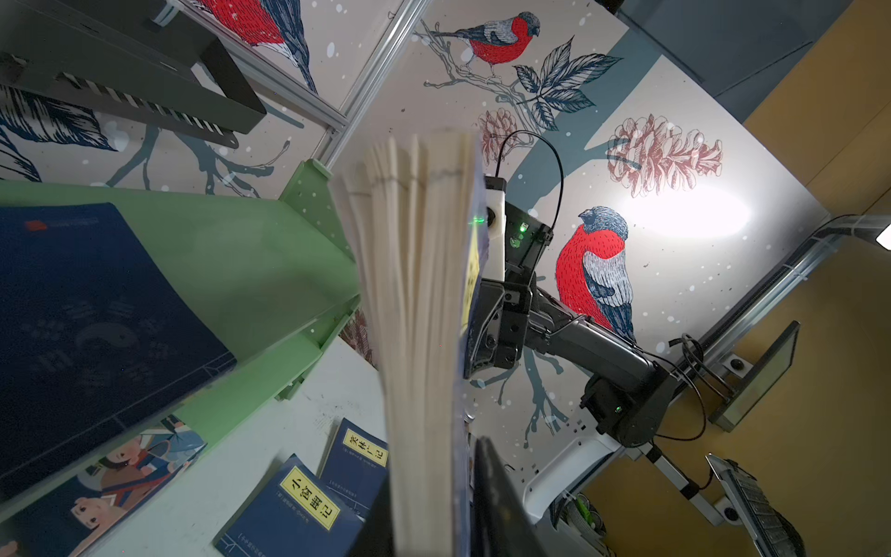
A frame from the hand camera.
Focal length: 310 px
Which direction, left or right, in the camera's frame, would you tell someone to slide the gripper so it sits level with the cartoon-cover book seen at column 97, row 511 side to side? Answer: left
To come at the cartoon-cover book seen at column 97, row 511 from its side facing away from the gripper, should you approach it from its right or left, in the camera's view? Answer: left
